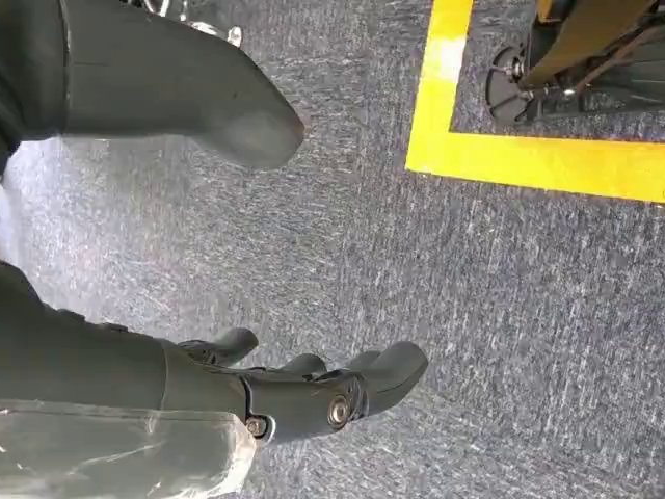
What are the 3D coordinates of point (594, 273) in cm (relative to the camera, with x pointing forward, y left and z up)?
(52.7, -29.6, -2.8)

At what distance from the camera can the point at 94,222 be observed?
1.374 meters

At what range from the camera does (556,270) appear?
1.814 ft

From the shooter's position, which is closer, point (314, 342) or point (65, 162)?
point (314, 342)

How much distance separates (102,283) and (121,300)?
13.2cm

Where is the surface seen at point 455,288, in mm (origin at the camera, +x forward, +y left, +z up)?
(633, -169, -54)

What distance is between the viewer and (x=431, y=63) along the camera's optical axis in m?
0.642

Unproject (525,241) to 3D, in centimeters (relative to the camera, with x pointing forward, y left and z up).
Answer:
(57.4, -23.8, 1.0)

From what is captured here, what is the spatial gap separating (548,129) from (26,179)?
1.962 m

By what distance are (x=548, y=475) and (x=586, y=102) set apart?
44.5 cm

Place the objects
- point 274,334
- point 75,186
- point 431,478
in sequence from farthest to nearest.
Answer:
point 75,186, point 274,334, point 431,478

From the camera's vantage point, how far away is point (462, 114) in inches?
24.29

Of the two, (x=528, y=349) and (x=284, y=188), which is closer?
(x=528, y=349)

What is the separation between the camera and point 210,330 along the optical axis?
1.001 metres

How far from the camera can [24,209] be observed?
1806mm

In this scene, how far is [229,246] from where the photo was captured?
94.5cm

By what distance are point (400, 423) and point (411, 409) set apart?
3.4 centimetres

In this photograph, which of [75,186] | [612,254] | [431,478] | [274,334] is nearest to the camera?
[612,254]

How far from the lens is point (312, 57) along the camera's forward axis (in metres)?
0.775

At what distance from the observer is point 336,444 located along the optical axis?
30.64 inches

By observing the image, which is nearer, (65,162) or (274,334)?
(274,334)

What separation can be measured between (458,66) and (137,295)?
3.269ft

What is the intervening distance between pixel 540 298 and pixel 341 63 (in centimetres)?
46.8
